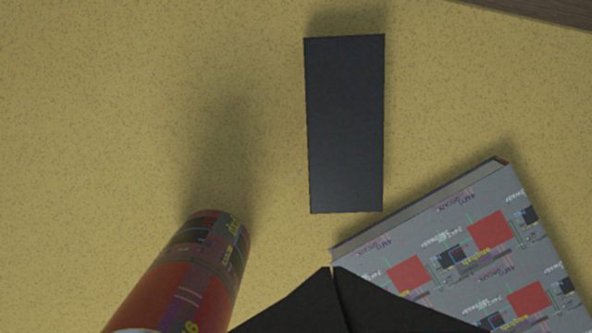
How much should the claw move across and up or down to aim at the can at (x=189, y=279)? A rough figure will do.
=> Left 6 cm, down 3 cm
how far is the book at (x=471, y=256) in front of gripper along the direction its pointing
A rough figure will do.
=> Approximately 11 cm
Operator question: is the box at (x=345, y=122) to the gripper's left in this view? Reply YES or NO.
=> NO
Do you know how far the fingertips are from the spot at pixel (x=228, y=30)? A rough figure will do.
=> Approximately 17 cm
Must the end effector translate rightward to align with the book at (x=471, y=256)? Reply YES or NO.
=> YES
